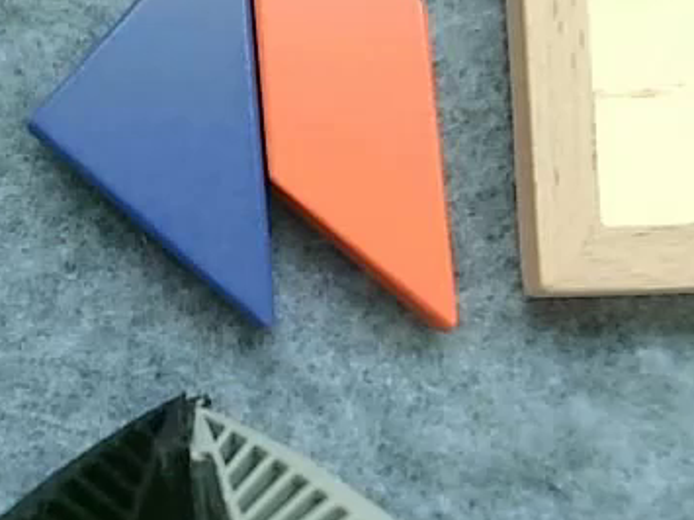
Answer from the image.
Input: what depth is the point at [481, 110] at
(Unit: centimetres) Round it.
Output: approximately 14 cm
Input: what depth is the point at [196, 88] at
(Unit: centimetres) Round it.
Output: approximately 13 cm
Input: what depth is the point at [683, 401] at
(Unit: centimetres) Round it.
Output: approximately 14 cm
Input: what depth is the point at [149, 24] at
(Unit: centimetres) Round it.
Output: approximately 13 cm
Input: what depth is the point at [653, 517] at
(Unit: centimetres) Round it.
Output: approximately 13 cm
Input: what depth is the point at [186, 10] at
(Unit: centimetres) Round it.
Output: approximately 13 cm
